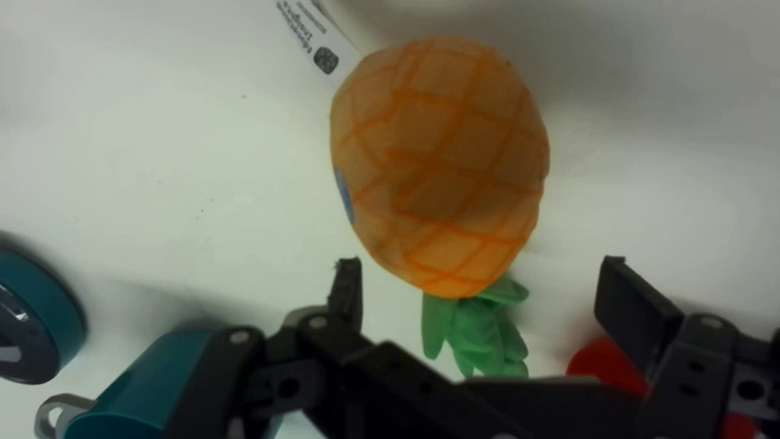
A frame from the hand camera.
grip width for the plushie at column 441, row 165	7.1 centimeters
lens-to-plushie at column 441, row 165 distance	14.2 centimeters
